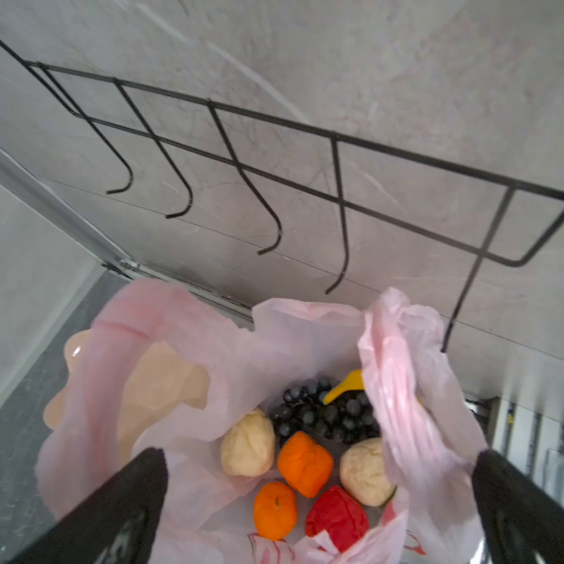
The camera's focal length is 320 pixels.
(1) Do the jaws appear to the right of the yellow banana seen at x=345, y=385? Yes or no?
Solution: no
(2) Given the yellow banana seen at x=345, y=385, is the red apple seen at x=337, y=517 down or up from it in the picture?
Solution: down
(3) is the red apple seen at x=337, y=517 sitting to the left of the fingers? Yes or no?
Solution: no
